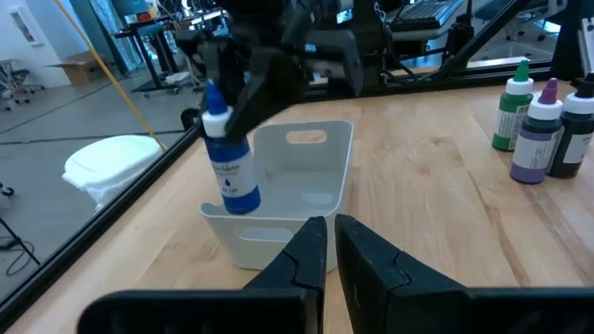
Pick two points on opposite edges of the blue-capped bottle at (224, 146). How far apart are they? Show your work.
Real span ≈ 3.4 cm
Endpoints: (208, 152), (247, 140)
Span in pixels = sqrt((247 - 208)^2 + (152 - 140)^2) = 41 px
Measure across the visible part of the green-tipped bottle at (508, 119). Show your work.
Real span ≈ 11.3 cm
Endpoints: (498, 148), (527, 67)
Span in pixels = sqrt((527 - 498)^2 + (148 - 67)^2) = 86 px
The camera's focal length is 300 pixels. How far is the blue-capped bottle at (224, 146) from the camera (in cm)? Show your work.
Distance = focal length * real span / span in pixels = 300 * 3.4 / 41 = 24.9 cm
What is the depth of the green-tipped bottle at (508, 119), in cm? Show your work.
Distance = focal length * real span / span in pixels = 300 * 11.3 / 86 = 39.4 cm
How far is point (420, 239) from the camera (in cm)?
32.2
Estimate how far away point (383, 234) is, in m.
0.339
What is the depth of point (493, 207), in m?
0.344
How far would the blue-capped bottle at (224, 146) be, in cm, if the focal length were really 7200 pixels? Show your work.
Distance = focal length * real span / span in pixels = 7200 * 3.4 / 41 = 597.1 cm
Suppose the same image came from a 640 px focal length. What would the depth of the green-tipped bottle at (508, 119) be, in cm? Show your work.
Distance = focal length * real span / span in pixels = 640 * 11.3 / 86 = 84.1 cm
